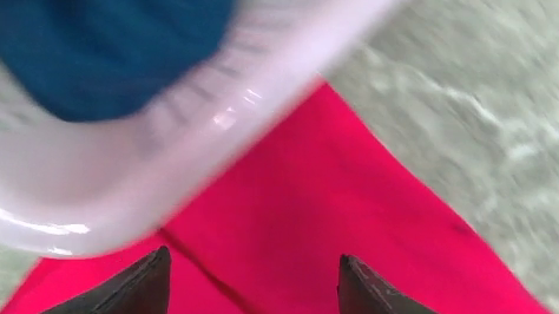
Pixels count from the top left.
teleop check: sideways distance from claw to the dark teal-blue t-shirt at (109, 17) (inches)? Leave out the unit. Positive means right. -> -1.8
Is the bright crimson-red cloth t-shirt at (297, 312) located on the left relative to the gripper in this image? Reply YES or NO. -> NO.
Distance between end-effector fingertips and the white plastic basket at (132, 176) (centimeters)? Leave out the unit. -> 4.8
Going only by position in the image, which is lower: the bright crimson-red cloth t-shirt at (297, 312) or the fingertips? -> The bright crimson-red cloth t-shirt at (297, 312).
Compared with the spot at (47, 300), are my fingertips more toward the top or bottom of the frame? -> Top.
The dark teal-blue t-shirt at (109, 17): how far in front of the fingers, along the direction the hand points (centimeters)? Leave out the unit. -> 5.6
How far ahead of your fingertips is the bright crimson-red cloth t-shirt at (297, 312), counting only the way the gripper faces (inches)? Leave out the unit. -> 1.4
